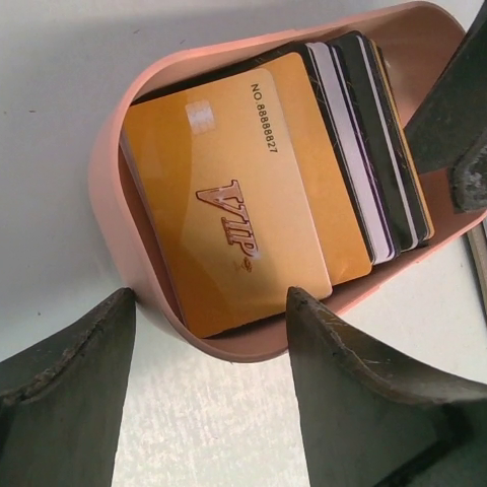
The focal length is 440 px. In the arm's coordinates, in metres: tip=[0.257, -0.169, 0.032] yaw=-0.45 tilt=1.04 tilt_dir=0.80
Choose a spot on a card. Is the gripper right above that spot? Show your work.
Card: pixel (207, 147)
Spot straight below the gripper: (198, 296)
Offset right in the picture: about 0.000 m
Offset up in the picture: about 0.052 m
Picture right, in the arm's axes = (cos(yaw), sin(yaw)) = (cos(-0.45), sin(-0.45)) = (0.900, -0.435)
Picture up, in the arm's axes = (-sin(yaw), cos(yaw)) = (0.435, 0.900)
Move = offset right * picture right + offset up * picture up = 0.000 * (0.900, -0.435) + 0.052 * (0.435, 0.900) = (0.023, 0.047) m
Goal = tip + move = (0.257, -0.169) + (0.023, 0.047) = (0.280, -0.122) m
Distance to move = sqrt(0.023^2 + 0.047^2) = 0.052 m
Lined up (within 0.02 m)? 0.052 >= 0.02, so no
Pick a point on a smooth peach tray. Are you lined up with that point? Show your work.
Smooth peach tray: pixel (413, 29)
Spot straight below the gripper: (198, 296)
Offset right in the picture: about 0.101 m
Offset up in the picture: about 0.119 m
Picture right, in the arm's axes = (cos(yaw), sin(yaw)) = (cos(-0.45), sin(-0.45)) = (0.900, -0.435)
Picture up, in the arm's axes = (-sin(yaw), cos(yaw)) = (0.435, 0.900)
Move = offset right * picture right + offset up * picture up = 0.101 * (0.900, -0.435) + 0.119 * (0.435, 0.900) = (0.143, 0.063) m
Goal = tip + move = (0.257, -0.169) + (0.143, 0.063) = (0.400, -0.106) m
Distance to move = sqrt(0.143^2 + 0.063^2) = 0.156 m
Lined up (within 0.02 m)? 0.156 >= 0.02, so no
